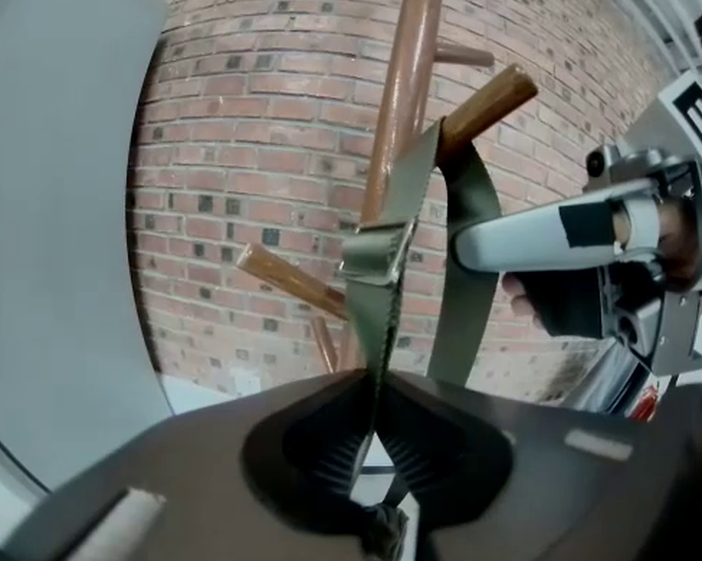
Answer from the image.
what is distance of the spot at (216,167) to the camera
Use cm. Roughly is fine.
43
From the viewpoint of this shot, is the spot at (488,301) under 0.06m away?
Nope
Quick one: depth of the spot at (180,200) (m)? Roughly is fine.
0.46
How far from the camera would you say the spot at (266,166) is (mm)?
434
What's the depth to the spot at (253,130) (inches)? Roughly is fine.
16
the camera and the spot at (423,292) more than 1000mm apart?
Nope
